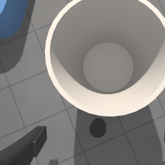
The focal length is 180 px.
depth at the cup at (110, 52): 0.183 m
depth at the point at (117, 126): 0.182 m
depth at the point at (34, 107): 0.193 m
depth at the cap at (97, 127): 0.168 m
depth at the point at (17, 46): 0.199 m
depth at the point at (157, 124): 0.177 m
